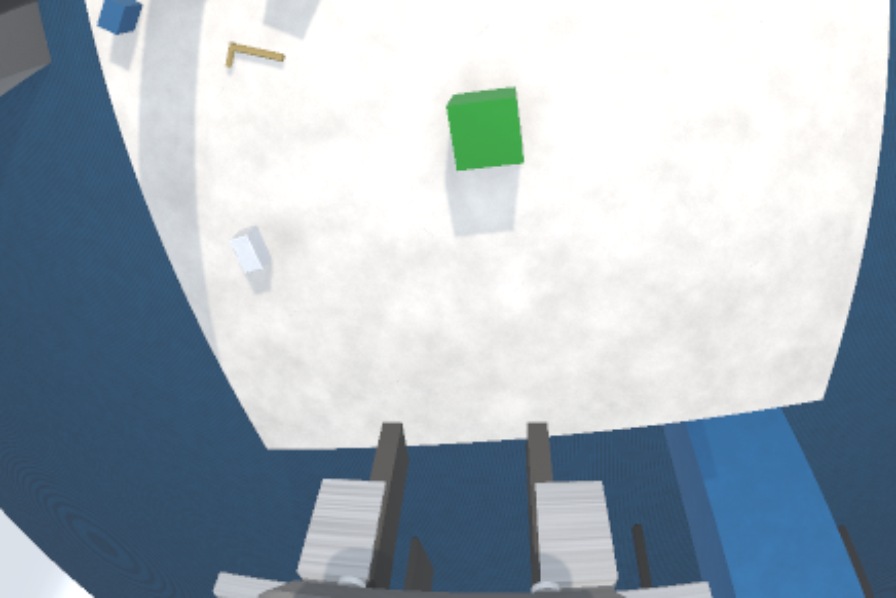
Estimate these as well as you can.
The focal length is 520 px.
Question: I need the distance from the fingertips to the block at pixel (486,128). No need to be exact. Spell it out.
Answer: two hundred ninety-three millimetres

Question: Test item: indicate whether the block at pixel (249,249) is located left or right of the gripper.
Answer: left

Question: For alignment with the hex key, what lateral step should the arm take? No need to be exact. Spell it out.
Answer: two hundred four millimetres left

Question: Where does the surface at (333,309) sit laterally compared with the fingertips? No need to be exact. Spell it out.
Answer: one hundred sixty-four millimetres left

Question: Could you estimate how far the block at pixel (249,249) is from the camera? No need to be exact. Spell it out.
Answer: four hundred sixty-four millimetres

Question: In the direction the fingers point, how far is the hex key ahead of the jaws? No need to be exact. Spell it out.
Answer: three hundred forty-three millimetres

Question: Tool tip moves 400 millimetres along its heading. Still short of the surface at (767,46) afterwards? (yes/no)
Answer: no

